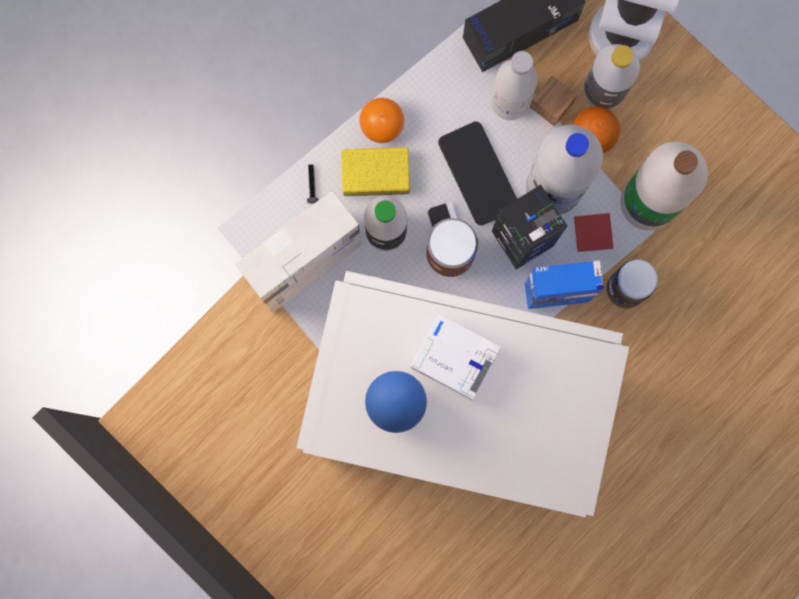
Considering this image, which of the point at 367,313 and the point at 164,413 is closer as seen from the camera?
the point at 367,313

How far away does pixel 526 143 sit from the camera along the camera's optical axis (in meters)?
2.362

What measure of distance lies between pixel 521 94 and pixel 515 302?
32.2 centimetres

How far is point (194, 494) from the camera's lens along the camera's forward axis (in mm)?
2302

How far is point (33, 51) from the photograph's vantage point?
3.222 m

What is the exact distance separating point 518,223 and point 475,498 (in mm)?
437

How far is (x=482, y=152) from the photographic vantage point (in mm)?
2352

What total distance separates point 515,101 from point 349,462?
0.677 meters

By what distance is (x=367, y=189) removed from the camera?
2.318 metres

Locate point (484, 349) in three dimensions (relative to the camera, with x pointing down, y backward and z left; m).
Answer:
(0.059, -1.821, -0.102)

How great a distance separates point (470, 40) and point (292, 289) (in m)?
0.469

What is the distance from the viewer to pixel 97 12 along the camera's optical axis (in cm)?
323.2

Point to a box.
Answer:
[455,357]

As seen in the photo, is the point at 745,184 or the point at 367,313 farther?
the point at 745,184

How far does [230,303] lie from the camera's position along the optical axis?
2335 millimetres

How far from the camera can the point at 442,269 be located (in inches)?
89.30

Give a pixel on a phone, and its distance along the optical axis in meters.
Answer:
[477, 171], 2.349 meters

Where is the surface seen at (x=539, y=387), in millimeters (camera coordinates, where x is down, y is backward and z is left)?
(106, -1844, -169)
